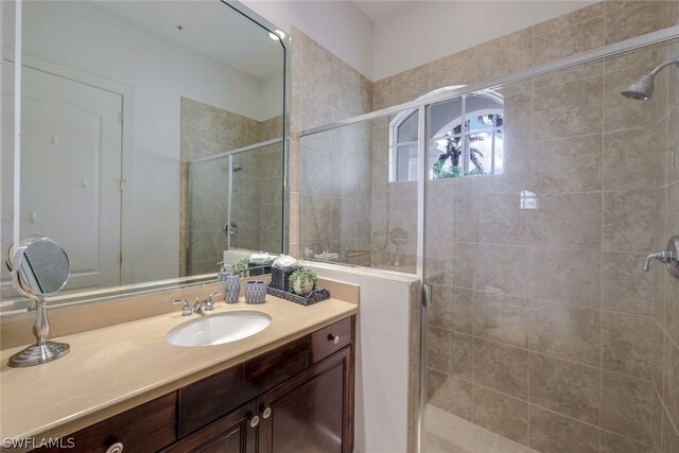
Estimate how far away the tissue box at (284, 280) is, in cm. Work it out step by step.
Edge pixels: (271, 268), (297, 268)
Physical span: about 14.0 cm
Span in the image = 297 - 271 = 26 px
Focal length: about 280 px
Distance = focal length * physical span / span in the image = 280 * 14.0 / 26 = 150.8 cm
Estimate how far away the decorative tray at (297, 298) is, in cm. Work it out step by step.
Edge pixels: (266, 292), (330, 296)
Physical span: about 32.9 cm
Span in the image = sqrt((330 - 266)^2 + (296 - 292)^2) = 64 px
Distance = focal length * physical span / span in the image = 280 * 32.9 / 64 = 143.9 cm
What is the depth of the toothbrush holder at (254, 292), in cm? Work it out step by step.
Edge pixels: (255, 280), (255, 304)
Physical span: about 11.9 cm
Span in the image = 304 - 280 = 24 px
Distance = focal length * physical span / span in the image = 280 * 11.9 / 24 = 138.8 cm
